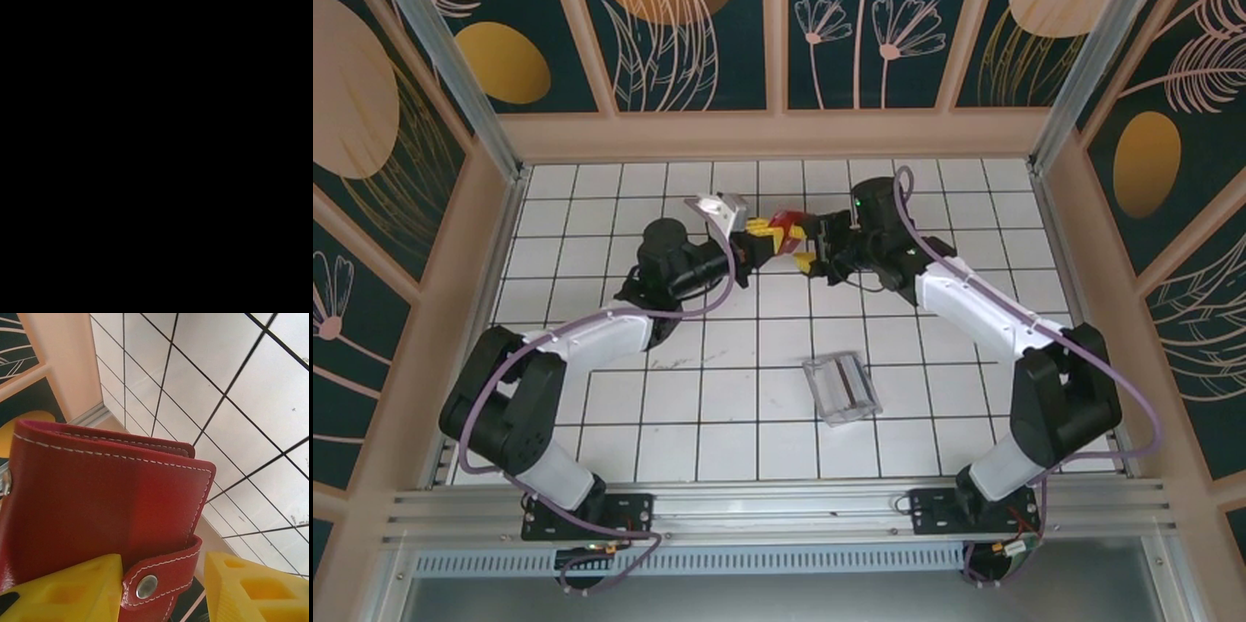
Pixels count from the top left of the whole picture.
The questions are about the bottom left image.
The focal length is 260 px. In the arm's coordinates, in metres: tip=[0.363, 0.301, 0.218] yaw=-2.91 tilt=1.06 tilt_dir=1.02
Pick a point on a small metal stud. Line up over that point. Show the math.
Small metal stud: at (145, 586)
Where the gripper would land: (168, 559)
Error right in the image ≈ 0.002 m
Error up in the image ≈ 0.001 m
Image right, in the arm's axes = (cos(yaw), sin(yaw)) = (cos(-2.91), sin(-2.91)) = (-0.973, -0.230)
Image up, in the arm's axes = (-sin(yaw), cos(yaw)) = (0.230, -0.973)
Move = error right × image right + error up × image up = 0.002 × (-0.973, -0.230) + 0.001 × (0.230, -0.973) = (-0.002, -0.001) m
New position = tip + move = (0.363, 0.301) + (-0.002, -0.001) = (0.361, 0.300) m
Distance to move = √((-0.002)² + (-0.001)²) = 0.002 m
Lined up before moving (within 0.02 m)? 0.002 < 0.02, so yes
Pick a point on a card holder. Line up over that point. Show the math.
Card holder: at (100, 507)
Where the gripper would land: (168, 559)
Error right in the image ≈ -0.023 m
Error up in the image ≈ 0.026 m
Image right, in the arm's axes = (cos(yaw), sin(yaw)) = (cos(-2.91), sin(-2.91)) = (-0.973, -0.230)
Image up, in the arm's axes = (-sin(yaw), cos(yaw)) = (0.230, -0.973)
Move = error right × image right + error up × image up = -0.023 × (-0.973, -0.230) + 0.026 × (0.230, -0.973) = (0.028, -0.020) m
New position = tip + move = (0.363, 0.301) + (0.028, -0.020) = (0.391, 0.281) m
Distance to move = √(0.028² + (-0.020)²) = 0.034 m
Lined up before moving (within 0.02 m)? 0.034 ≥ 0.02, so no
